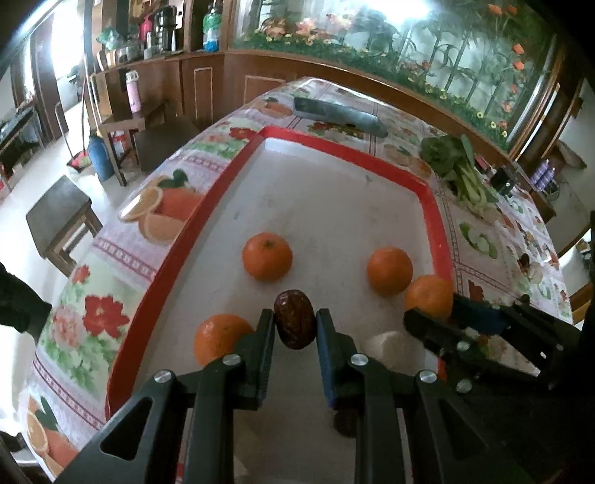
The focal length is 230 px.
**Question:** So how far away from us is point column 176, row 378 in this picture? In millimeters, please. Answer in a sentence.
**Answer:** In camera coordinates, point column 176, row 378 has a depth of 68 mm.

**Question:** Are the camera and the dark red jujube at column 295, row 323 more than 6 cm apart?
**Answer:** yes

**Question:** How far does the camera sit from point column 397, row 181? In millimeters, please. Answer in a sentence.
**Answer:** Point column 397, row 181 appears at a camera distance of 233 mm.

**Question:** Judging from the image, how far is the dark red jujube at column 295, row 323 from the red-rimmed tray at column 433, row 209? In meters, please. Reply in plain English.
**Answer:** Straight-line distance, the dark red jujube at column 295, row 323 to the red-rimmed tray at column 433, row 209: 0.192 m.

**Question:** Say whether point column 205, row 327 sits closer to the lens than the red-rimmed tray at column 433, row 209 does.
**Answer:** yes

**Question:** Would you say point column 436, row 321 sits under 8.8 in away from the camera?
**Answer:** yes

